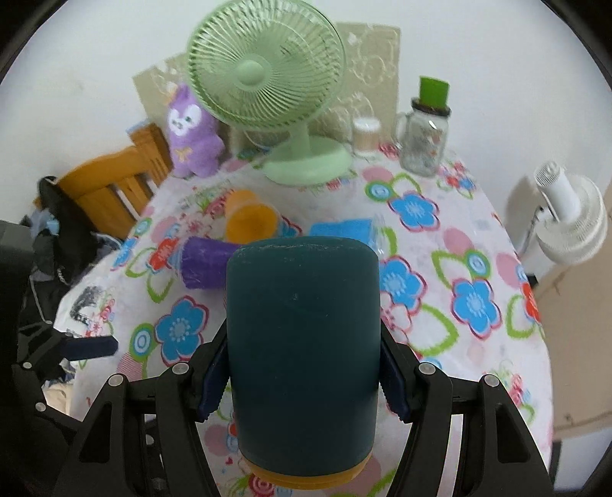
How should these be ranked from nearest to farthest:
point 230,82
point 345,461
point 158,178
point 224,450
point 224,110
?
point 345,461 < point 224,450 < point 230,82 < point 224,110 < point 158,178

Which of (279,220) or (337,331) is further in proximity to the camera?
(279,220)

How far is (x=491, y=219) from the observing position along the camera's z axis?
318 millimetres

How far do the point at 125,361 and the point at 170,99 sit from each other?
1.699ft

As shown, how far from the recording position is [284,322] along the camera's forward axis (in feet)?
0.249

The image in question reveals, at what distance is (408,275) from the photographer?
0.277m

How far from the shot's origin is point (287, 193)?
398 mm

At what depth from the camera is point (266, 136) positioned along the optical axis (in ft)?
1.645

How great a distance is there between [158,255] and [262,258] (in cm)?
35.7

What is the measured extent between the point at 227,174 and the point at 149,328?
0.349 meters

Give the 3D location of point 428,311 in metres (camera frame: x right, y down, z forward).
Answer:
(0.146, 0.059, 0.245)

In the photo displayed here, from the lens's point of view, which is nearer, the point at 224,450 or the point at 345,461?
the point at 345,461

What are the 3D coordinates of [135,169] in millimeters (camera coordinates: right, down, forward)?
(-483, -262, 509)

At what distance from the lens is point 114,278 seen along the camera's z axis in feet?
1.085

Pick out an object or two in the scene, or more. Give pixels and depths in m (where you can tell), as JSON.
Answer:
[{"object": "white fan", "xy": [566, 217]}, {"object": "small white container", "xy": [364, 137], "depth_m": 0.409}, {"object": "green desk fan", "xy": [268, 75], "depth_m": 0.215}, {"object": "dark teal cup", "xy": [301, 345], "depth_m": 0.075}, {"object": "purple plush toy", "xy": [190, 133], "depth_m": 0.393}]

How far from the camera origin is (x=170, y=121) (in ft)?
1.277

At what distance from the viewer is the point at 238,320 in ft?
0.271

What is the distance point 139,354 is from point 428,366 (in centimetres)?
33.4
